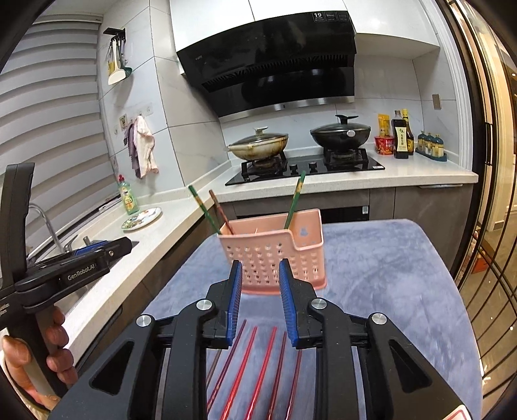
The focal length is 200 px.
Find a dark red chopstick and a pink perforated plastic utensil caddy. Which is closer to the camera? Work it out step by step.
Dark red chopstick: pixel (273, 331), depth ~ 30.3 cm
Pink perforated plastic utensil caddy: pixel (261, 242), depth ~ 33.6 cm
Depths: 30.3 < 33.6
Closer: dark red chopstick
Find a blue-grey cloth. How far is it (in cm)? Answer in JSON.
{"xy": [383, 266], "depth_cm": 36.4}
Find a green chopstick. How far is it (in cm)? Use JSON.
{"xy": [302, 177], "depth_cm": 34.6}
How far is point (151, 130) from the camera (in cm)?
80.5
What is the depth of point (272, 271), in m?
0.364
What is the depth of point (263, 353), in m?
0.269
